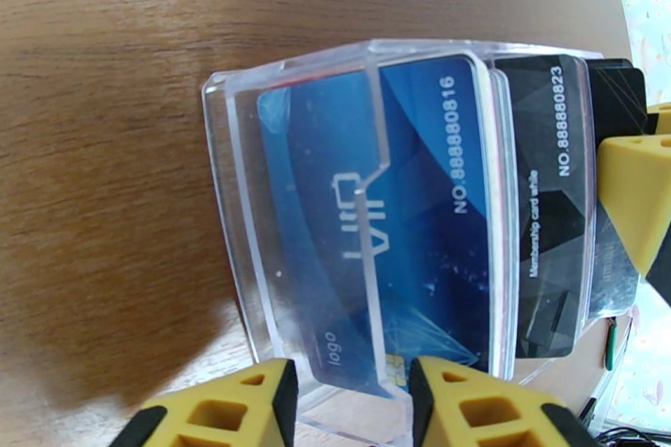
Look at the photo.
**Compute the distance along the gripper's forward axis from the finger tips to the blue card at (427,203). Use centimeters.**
About 0.7 centimeters.

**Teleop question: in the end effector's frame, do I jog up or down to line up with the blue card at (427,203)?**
Up.

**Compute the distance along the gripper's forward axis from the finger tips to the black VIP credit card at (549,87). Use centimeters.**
About 2.5 centimeters.

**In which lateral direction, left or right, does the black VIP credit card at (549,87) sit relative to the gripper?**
Right.

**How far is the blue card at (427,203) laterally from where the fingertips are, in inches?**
0.4 inches to the right.

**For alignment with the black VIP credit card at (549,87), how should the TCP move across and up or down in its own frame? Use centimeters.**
4.2 centimeters to the right; 6.3 centimeters up.

